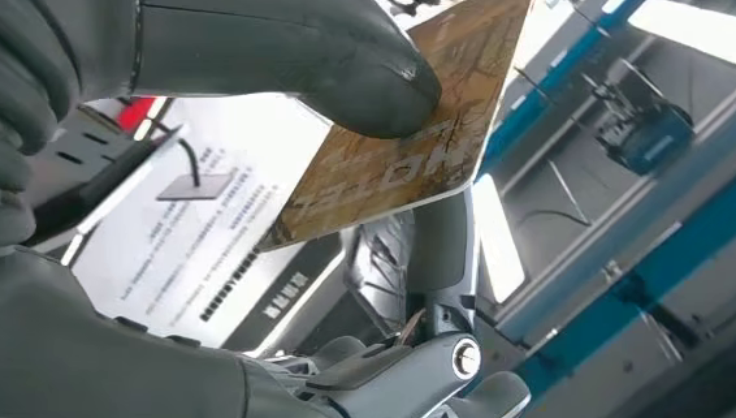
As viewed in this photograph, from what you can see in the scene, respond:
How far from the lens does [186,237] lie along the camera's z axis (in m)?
5.83

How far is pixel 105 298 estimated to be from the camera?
6.26 metres

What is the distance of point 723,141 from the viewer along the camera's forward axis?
6.798 feet

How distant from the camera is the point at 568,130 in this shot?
4.49 metres

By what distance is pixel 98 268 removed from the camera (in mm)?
6070

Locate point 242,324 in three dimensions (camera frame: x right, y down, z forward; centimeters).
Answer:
(-138.2, 129.3, 626.7)

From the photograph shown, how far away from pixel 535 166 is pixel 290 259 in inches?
104.77

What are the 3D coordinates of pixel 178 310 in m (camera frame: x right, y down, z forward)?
(-2.066, 1.123, 6.253)

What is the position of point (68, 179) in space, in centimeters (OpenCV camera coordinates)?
(-56.3, -5.4, 110.5)

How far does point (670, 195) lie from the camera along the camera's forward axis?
2.19 meters

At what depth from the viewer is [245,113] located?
5250 mm

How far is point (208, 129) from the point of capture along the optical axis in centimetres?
530.4

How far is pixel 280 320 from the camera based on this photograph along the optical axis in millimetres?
6204
